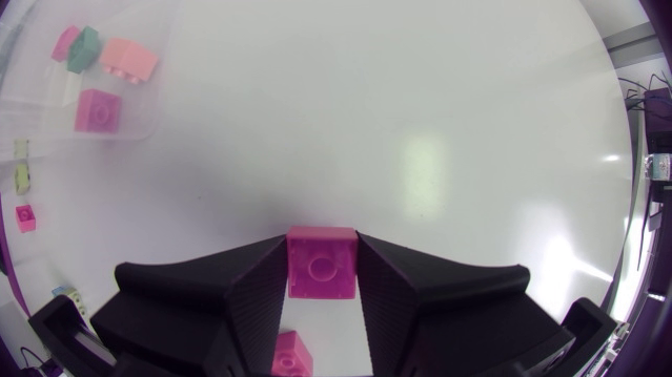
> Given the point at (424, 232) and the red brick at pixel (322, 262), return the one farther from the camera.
Probably the point at (424, 232).
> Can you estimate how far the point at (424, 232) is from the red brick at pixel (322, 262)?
Roughly 73mm in a straight line.
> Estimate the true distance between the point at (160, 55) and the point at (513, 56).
About 282mm.
